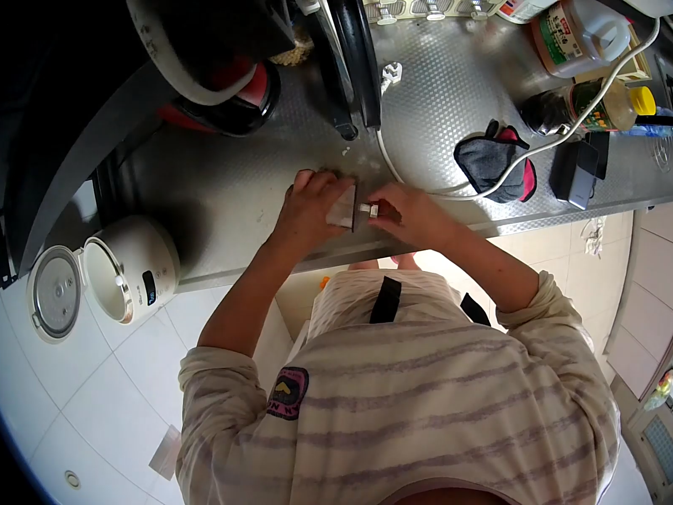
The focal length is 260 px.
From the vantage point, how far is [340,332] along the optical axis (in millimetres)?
273

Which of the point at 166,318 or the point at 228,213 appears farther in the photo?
the point at 166,318

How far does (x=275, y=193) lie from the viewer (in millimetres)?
453

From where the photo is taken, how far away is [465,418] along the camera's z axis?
0.160 meters

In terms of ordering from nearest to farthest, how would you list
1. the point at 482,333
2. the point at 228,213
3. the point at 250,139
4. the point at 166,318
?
the point at 482,333 < the point at 250,139 < the point at 228,213 < the point at 166,318

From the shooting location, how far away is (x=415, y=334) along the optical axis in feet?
0.809

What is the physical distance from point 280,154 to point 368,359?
363mm

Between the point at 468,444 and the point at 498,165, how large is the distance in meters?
0.392

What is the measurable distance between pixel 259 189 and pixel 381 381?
0.384 metres

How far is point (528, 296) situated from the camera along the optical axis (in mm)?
268

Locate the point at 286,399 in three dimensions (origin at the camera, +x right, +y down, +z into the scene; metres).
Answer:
(-0.047, 0.128, 0.199)

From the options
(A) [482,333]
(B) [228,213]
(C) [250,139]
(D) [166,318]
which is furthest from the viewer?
(D) [166,318]

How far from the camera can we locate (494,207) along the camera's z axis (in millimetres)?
397

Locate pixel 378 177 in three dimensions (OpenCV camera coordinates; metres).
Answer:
(0.068, -0.123, 0.410)

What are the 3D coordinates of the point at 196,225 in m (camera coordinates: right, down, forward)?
(-0.304, -0.057, 0.500)

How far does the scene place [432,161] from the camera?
2.294ft

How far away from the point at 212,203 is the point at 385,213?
34.4 cm

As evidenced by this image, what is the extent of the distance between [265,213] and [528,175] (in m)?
0.488

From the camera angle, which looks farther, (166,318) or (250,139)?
(166,318)

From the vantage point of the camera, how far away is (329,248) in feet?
1.581

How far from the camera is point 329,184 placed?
1.163 feet

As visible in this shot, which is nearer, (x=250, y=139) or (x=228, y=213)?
(x=250, y=139)

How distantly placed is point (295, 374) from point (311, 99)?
408mm
